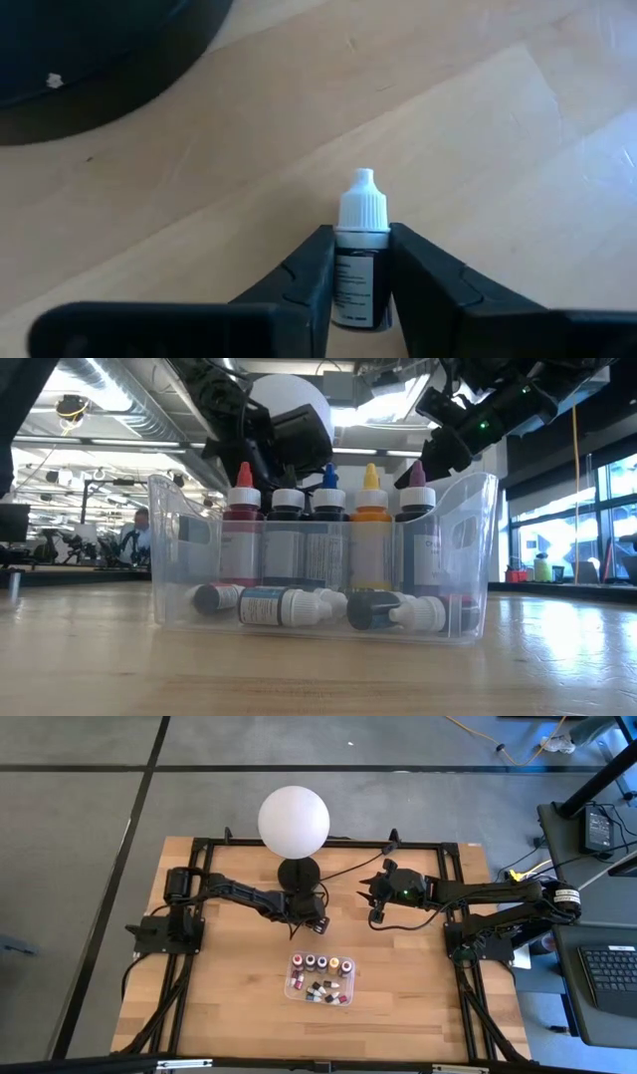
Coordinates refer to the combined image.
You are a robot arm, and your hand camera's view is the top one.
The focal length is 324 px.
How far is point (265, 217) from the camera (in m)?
0.107
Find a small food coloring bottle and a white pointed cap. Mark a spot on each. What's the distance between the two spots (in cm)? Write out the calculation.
Small food coloring bottle: pixel (360, 268), depth ≈ 9.1 cm
White pointed cap: pixel (362, 199), depth ≈ 9.8 cm
Gap in the image plane ≈ 1.9 cm
Depth gap = 9.8 - 9.1 = 0.7 cm
Total distance = √(gap in the image plane² + depth gap²) = √(1.9² + 0.7²) = 2.0 cm
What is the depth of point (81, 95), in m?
0.087
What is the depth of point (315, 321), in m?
0.063
